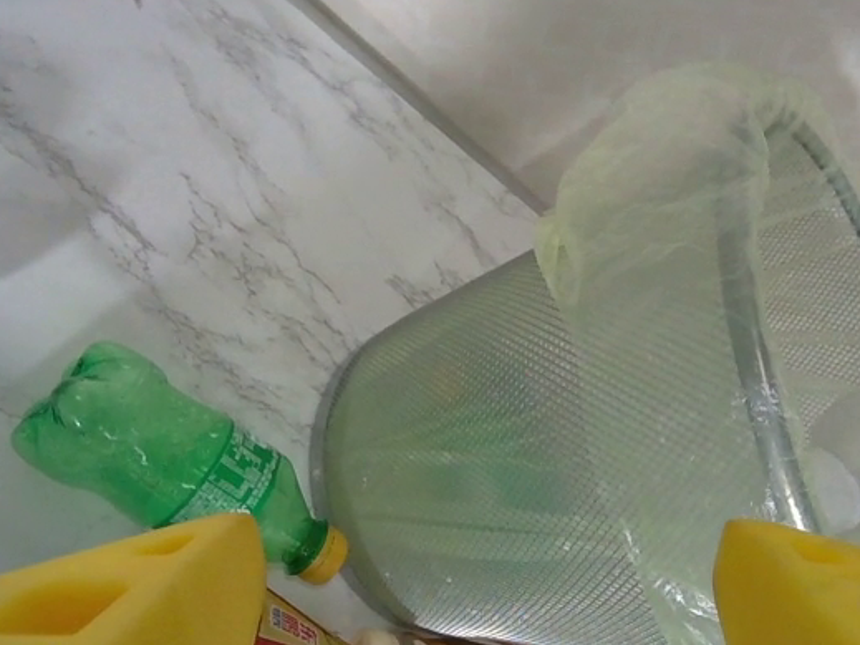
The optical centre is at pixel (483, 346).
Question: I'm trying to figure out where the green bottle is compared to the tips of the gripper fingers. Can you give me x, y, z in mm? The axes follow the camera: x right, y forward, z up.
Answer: (-155, 175, -7)

